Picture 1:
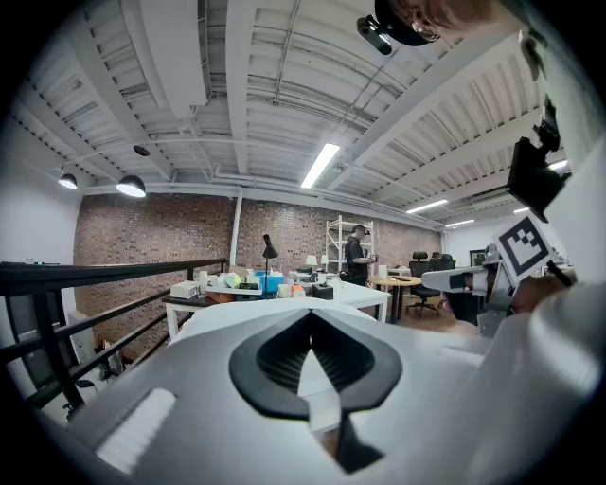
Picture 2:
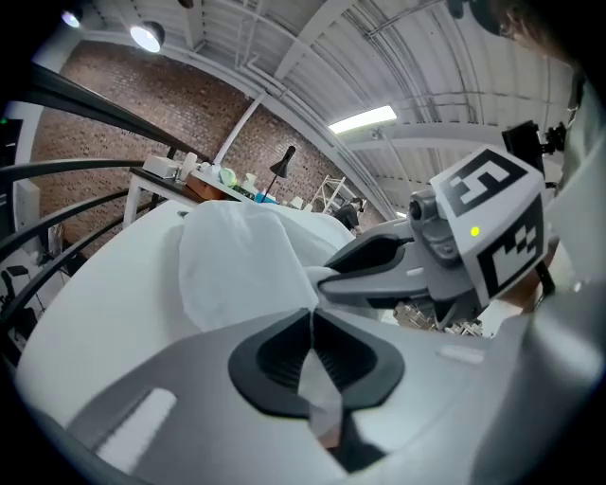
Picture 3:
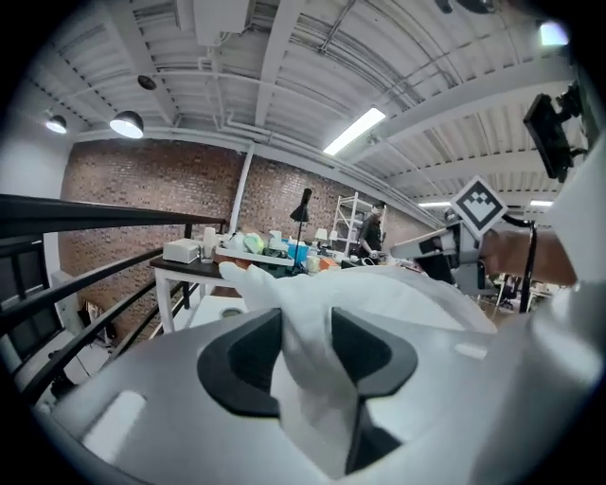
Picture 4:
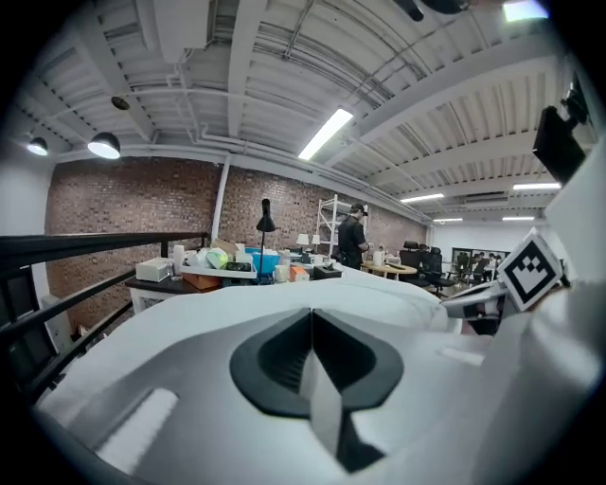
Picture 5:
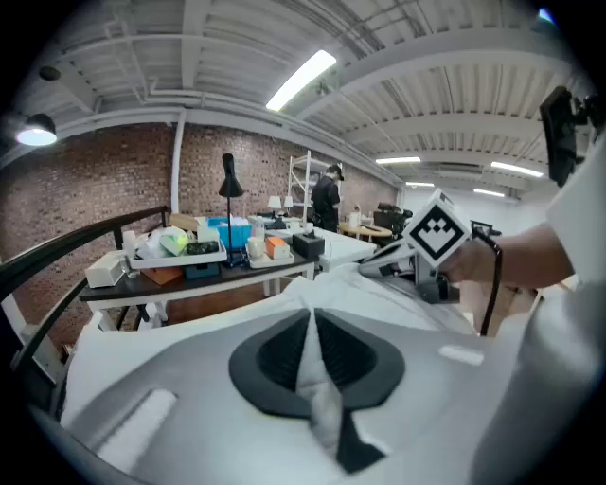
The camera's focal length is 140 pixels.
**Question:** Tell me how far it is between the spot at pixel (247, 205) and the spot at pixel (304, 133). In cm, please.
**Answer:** 206 cm

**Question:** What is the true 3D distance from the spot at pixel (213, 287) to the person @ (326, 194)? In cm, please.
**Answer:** 151 cm

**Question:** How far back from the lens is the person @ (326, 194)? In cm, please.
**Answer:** 168 cm

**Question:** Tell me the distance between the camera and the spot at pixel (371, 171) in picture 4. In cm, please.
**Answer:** 338 cm

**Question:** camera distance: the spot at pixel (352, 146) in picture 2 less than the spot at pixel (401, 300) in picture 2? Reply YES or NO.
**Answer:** NO

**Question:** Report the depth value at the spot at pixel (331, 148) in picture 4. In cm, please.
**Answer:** 252 cm

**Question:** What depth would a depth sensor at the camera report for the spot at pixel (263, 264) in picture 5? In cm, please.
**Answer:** 65 cm

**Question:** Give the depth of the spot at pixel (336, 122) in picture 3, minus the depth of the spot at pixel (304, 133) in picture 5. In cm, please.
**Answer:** -77 cm

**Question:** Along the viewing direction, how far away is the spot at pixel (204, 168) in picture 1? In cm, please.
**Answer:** 257 cm

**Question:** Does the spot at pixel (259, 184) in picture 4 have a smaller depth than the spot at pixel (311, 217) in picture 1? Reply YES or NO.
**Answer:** YES

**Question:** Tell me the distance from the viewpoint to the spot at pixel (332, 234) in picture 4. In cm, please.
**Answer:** 274 cm

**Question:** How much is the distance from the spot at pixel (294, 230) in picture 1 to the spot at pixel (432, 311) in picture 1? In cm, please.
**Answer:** 348 cm

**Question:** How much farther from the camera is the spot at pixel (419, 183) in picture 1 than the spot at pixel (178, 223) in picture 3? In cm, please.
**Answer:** 172 cm

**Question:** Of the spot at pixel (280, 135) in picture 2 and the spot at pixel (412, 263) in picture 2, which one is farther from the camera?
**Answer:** the spot at pixel (280, 135) in picture 2

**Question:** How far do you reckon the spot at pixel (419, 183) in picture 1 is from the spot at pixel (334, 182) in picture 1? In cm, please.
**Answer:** 189 cm

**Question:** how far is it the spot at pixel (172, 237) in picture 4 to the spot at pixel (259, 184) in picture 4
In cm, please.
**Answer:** 206 cm

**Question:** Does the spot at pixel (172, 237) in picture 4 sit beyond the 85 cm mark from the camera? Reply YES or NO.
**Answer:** YES

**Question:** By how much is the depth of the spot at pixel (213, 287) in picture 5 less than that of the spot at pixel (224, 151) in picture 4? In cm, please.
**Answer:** 179 cm

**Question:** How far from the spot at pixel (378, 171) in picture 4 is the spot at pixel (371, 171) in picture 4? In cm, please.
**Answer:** 17 cm

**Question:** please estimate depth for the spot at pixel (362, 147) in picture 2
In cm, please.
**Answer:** 238 cm

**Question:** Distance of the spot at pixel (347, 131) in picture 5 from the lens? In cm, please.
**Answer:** 303 cm

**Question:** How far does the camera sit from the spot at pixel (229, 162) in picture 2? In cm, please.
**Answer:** 226 cm

